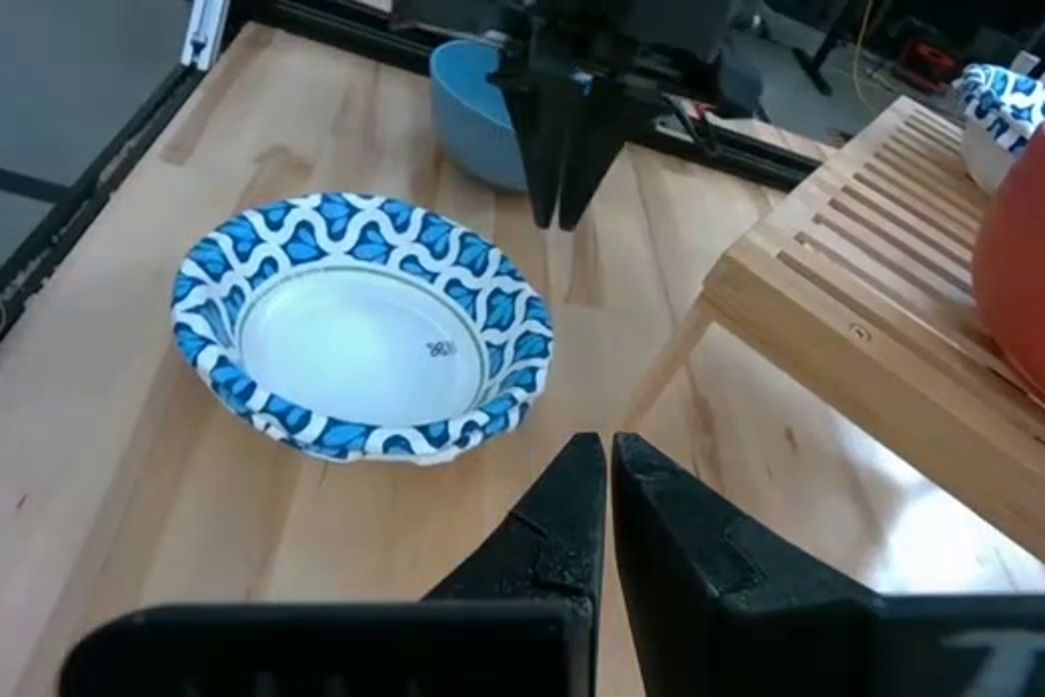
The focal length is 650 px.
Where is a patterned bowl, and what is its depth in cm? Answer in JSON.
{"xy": [363, 321], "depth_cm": 36.8}
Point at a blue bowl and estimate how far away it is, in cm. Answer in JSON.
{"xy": [483, 131], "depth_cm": 46.5}
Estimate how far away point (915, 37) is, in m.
4.954
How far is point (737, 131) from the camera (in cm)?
79.1
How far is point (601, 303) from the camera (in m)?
0.474
